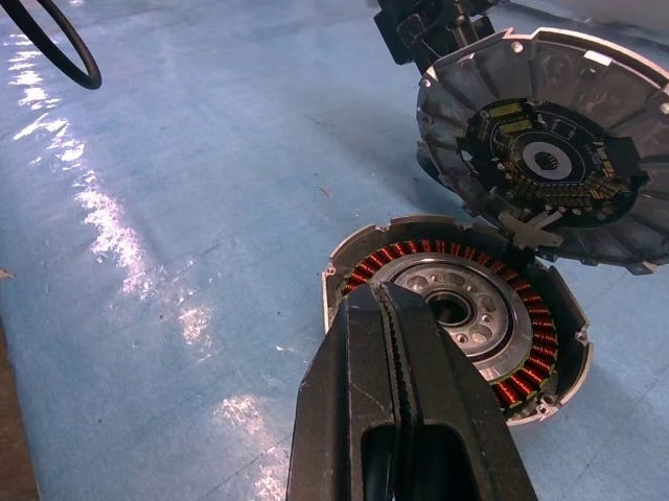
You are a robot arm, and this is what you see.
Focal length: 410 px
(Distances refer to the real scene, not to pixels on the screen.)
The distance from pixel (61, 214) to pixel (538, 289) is 9.7 inches.
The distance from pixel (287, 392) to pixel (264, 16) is 18.5 inches.
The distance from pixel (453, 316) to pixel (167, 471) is 4.5 inches.
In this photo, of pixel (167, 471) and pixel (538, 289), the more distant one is pixel (538, 289).
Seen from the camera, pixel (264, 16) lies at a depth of 19.0 inches.
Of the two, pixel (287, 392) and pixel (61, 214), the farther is pixel (61, 214).
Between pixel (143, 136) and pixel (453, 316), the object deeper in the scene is pixel (143, 136).
